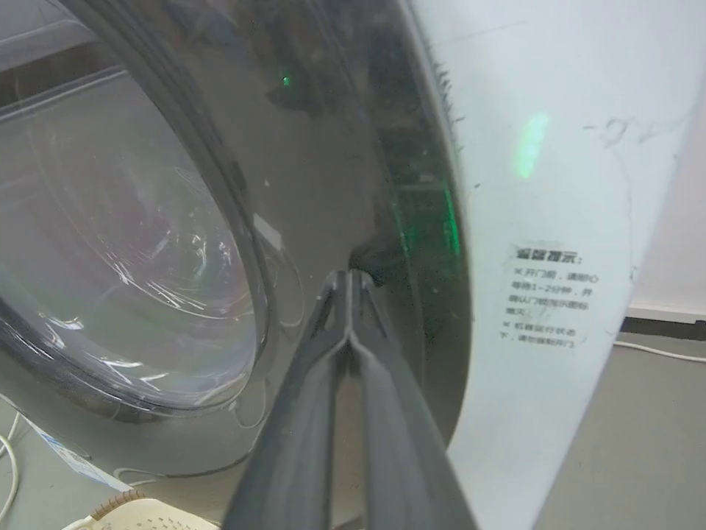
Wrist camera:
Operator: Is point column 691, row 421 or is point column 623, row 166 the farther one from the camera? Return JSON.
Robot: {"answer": "point column 691, row 421"}
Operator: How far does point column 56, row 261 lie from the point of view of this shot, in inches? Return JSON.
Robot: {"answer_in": 11.4}
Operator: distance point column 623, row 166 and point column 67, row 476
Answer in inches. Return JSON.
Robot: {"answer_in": 32.6}
